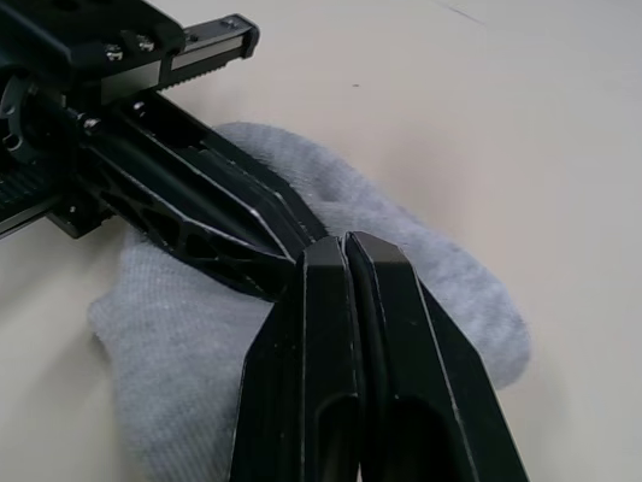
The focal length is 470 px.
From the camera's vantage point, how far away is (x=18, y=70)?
0.10 m

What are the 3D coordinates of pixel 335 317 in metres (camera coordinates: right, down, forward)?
(0.002, 0.011, 0.066)

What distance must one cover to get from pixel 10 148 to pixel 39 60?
30 millimetres

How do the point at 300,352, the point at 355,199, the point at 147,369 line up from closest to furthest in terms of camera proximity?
the point at 300,352, the point at 147,369, the point at 355,199

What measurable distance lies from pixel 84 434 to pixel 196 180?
0.07m

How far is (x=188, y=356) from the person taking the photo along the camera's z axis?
0.09 metres

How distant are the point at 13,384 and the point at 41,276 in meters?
0.04

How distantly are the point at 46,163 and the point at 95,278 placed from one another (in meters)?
0.05

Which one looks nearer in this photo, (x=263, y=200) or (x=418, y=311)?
(x=418, y=311)

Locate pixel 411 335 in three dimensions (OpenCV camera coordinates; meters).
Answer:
(0.012, 0.013, 0.064)

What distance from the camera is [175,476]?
73mm

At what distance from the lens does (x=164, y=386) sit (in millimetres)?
86

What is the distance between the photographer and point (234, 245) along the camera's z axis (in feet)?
0.35

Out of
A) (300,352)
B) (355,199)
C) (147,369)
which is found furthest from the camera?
(355,199)

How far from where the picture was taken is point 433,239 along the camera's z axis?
123 millimetres

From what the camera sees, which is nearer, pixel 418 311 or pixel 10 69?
pixel 418 311

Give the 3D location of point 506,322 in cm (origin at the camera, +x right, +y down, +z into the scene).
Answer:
(4.3, 1.9, 11.0)

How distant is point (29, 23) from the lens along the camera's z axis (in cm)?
9.7

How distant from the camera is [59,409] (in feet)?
0.40

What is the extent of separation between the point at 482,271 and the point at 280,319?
0.07 metres

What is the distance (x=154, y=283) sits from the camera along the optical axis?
0.368ft

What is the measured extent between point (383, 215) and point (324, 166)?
2.3 cm

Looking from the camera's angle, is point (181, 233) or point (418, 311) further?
point (181, 233)
